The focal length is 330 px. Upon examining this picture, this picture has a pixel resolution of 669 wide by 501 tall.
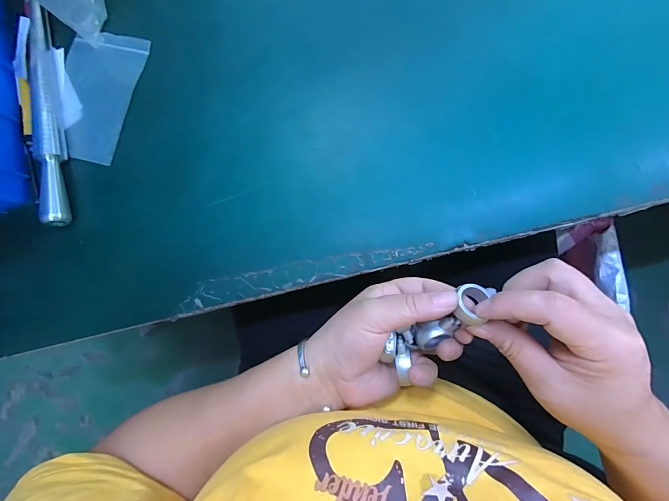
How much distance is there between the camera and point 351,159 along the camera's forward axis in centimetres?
29.3

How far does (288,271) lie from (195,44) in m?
0.230

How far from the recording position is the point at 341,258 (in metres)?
0.278

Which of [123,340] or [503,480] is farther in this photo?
[123,340]

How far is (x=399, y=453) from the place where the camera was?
0.612ft

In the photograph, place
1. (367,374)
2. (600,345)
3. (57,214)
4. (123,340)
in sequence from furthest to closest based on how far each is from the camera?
(123,340), (57,214), (367,374), (600,345)

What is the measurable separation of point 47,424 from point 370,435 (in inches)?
60.00

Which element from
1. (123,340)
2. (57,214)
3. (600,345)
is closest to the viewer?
(600,345)

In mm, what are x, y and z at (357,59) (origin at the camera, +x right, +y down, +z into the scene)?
(20, -169, 295)

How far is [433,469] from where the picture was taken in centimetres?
18.3

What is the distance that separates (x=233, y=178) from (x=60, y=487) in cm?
23.6

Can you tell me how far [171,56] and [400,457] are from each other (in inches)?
14.65

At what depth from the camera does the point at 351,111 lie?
0.298 m

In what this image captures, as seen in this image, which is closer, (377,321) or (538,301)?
(538,301)

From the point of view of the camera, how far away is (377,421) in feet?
0.686

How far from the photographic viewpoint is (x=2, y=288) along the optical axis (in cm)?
31.3

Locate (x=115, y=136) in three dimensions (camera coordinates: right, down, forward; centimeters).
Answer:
(-20.0, -10.4, 30.5)

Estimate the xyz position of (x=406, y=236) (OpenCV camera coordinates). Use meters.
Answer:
(0.059, -0.011, 0.274)

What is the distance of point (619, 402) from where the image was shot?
0.177m

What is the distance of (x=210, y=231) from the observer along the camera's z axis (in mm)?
294

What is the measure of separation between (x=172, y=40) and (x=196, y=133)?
0.096 metres

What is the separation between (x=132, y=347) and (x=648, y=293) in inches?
61.92
